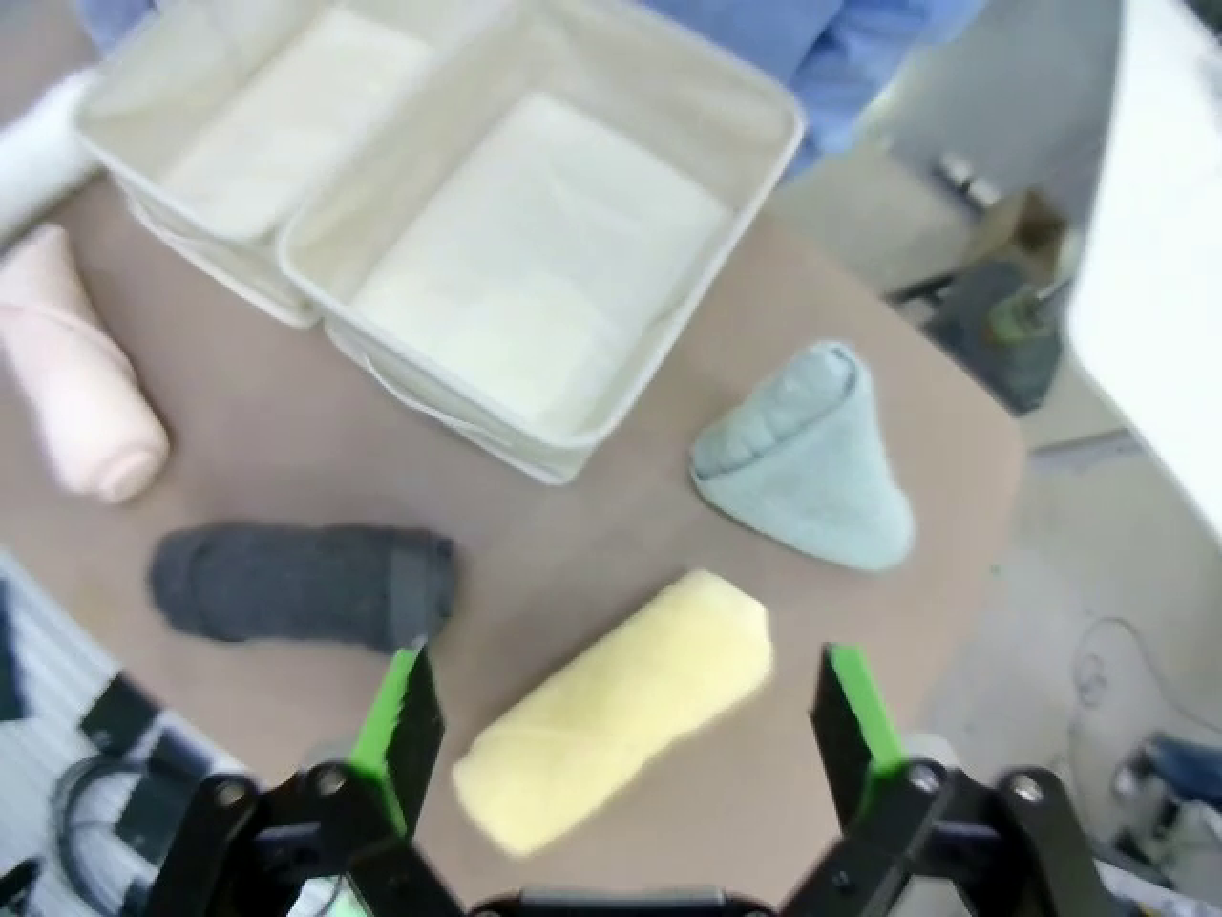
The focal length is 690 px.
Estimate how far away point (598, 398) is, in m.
0.50
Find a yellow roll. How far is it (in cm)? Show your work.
Position in the image: (615, 709)
Opposite edges: (575, 657), (652, 760)
Size in the image = √((652 − 575)² + (760 − 657)²) = 129 px
True size ≈ 8.4 cm
Depth = focal length × true size / size in the image = 690 × 8.4 / 129 = 44.9 cm
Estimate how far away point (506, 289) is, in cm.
49.4
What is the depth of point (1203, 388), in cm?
68.9
